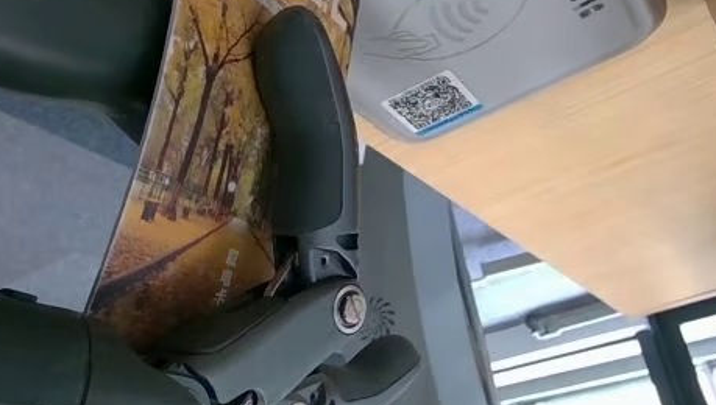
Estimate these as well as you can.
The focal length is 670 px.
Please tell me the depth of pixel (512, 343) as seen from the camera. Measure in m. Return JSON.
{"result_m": 3.27}

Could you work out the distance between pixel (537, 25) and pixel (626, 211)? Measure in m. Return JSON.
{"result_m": 0.22}

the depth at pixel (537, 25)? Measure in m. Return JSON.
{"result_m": 0.17}

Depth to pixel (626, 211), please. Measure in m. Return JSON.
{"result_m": 0.36}

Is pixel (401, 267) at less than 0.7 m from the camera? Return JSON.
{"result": false}

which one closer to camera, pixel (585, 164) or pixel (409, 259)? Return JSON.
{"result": "pixel (585, 164)"}

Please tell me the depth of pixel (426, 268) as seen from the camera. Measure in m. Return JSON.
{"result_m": 1.27}

